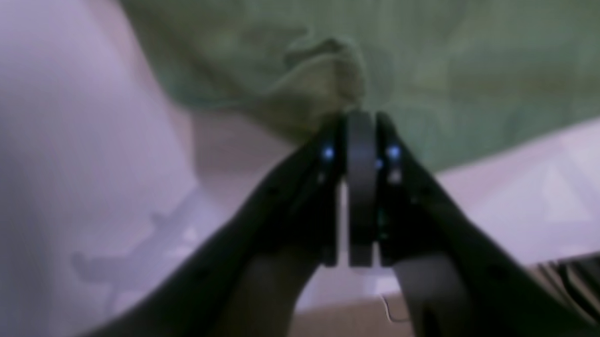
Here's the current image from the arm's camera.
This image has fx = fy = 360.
### What depth would a depth sensor at the camera report for the surface at (256, 210)?
3.1in

### From where this photo was taken, how far away is the surface at (90, 109)?
5.8in

### Find the depth of the surface at (50, 201).
6.6in

